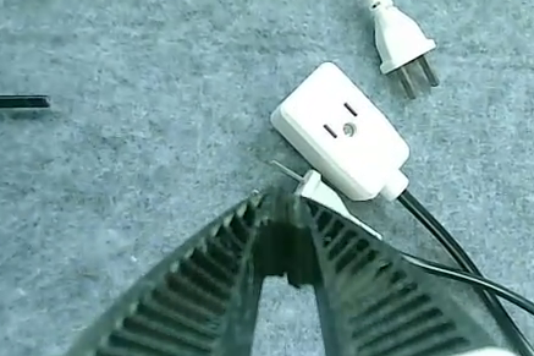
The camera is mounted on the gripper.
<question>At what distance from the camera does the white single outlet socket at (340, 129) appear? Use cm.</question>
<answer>20.5cm</answer>
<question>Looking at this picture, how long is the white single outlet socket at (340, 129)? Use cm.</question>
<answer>5.6cm</answer>
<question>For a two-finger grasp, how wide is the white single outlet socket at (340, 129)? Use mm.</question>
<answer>32mm</answer>
